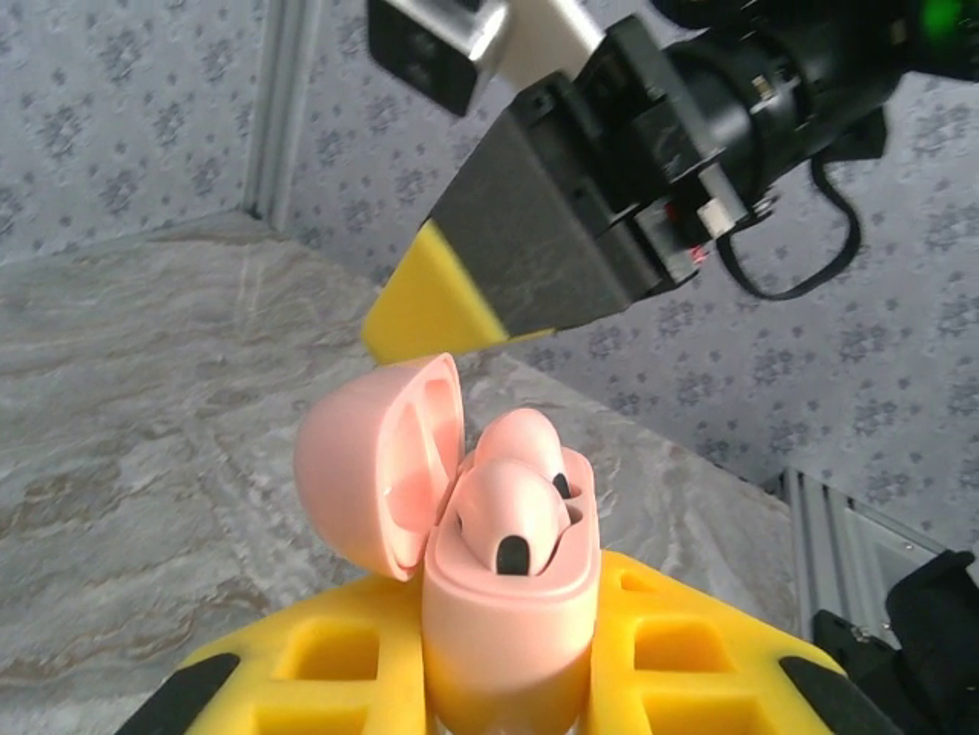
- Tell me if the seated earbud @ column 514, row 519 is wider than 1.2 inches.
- No
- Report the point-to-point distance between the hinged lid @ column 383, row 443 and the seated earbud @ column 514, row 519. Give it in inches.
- The real-world distance between the hinged lid @ column 383, row 443 and the seated earbud @ column 514, row 519 is approximately 0.6 inches.
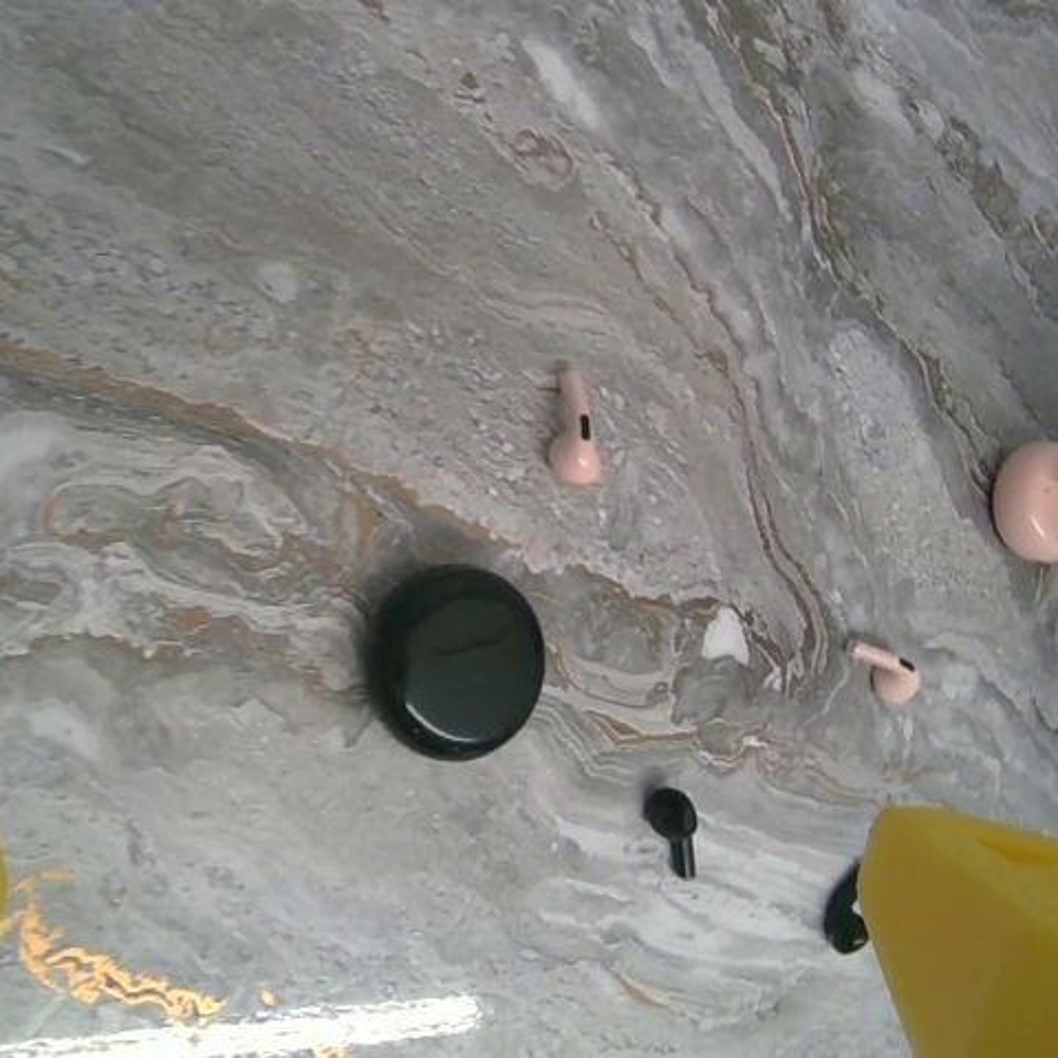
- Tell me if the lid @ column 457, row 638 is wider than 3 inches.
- No
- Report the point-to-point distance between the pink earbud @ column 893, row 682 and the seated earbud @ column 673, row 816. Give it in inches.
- The real-world distance between the pink earbud @ column 893, row 682 and the seated earbud @ column 673, row 816 is approximately 4.5 inches.
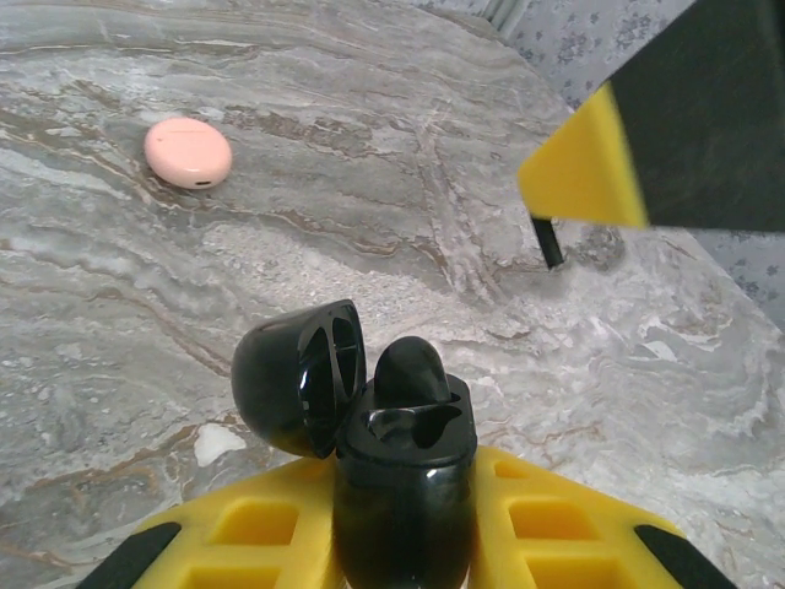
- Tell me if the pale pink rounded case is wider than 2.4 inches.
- No
